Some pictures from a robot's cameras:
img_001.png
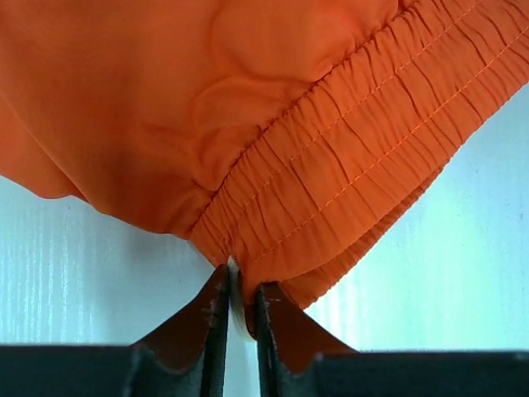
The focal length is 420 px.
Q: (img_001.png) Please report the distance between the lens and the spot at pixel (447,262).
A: 6.8 inches.
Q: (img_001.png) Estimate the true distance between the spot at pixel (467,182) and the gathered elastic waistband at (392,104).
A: 2.3 inches.
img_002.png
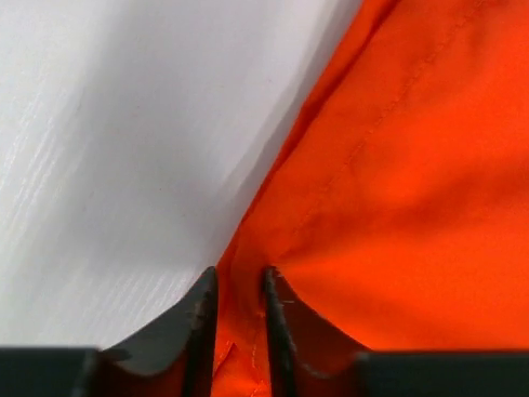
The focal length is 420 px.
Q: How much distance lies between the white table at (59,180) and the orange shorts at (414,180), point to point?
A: 4.8 inches.
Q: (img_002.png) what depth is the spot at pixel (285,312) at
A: 3.8 inches.
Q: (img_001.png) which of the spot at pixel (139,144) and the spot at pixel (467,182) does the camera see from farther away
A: The spot at pixel (467,182).
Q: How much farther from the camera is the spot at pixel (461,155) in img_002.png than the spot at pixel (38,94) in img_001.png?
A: 0.8 inches.
